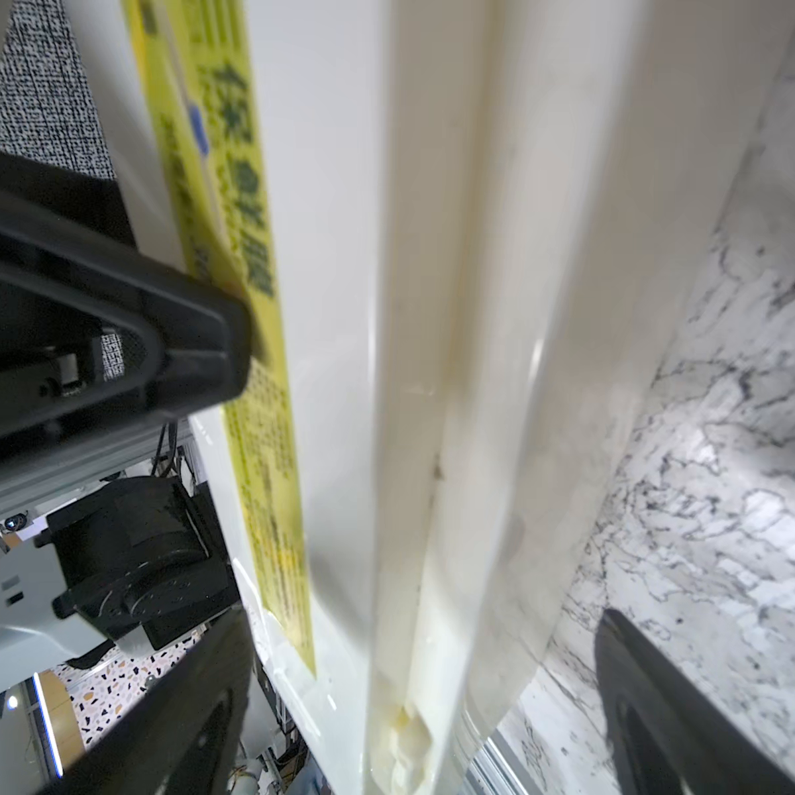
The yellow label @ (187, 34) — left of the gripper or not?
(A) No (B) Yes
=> (B)
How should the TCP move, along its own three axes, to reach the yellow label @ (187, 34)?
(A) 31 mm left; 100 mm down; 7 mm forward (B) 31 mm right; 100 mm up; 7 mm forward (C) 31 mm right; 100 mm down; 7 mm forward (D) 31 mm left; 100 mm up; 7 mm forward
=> (D)
